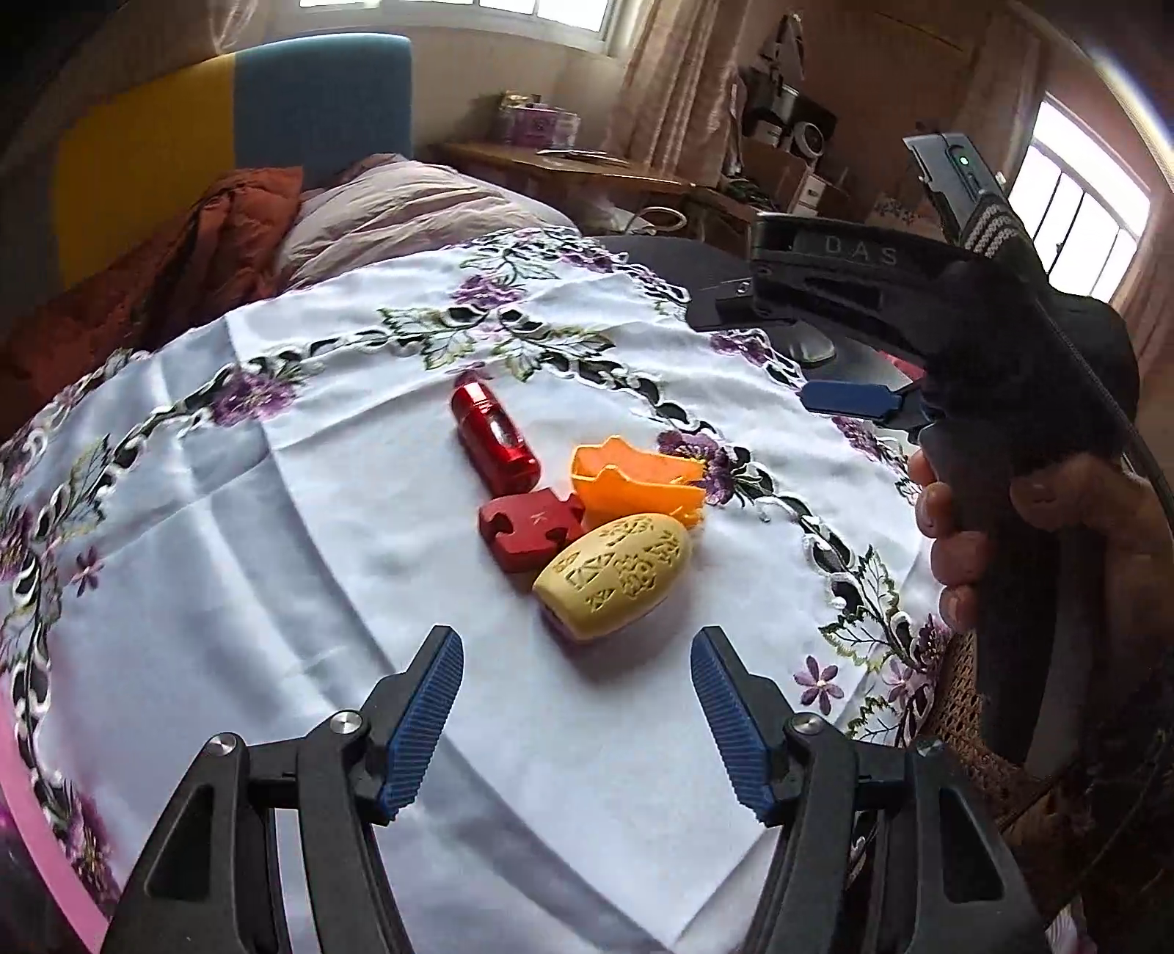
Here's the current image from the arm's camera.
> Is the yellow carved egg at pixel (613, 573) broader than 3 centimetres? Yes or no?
yes
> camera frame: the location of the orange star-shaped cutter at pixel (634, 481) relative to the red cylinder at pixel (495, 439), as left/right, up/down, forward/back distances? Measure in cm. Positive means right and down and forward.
6.7, 2.1, -0.7
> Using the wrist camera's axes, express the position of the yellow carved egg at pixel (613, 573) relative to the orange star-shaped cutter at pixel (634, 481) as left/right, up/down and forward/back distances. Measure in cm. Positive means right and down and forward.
-1.3, 3.8, -3.6
